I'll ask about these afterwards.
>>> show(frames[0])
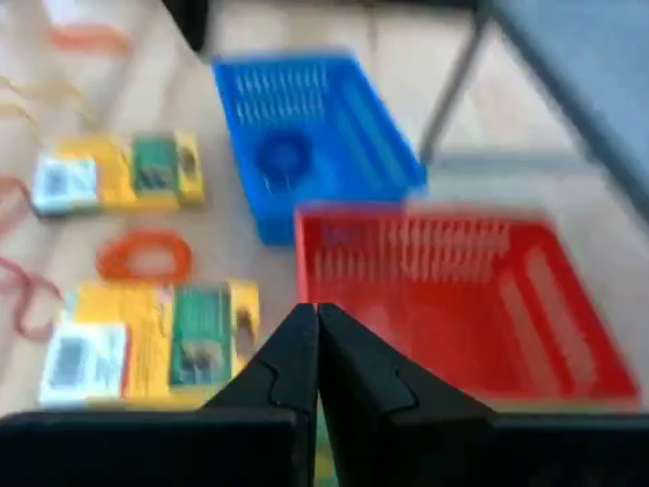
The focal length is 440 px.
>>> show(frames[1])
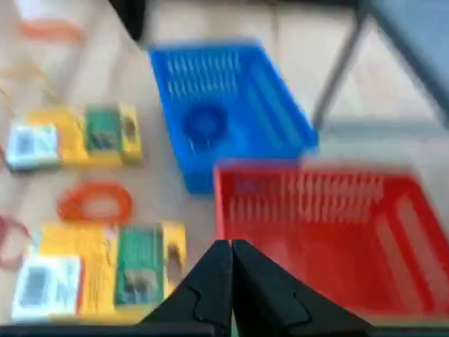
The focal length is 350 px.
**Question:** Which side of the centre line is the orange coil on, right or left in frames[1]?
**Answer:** left

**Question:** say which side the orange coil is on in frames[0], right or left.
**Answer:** left

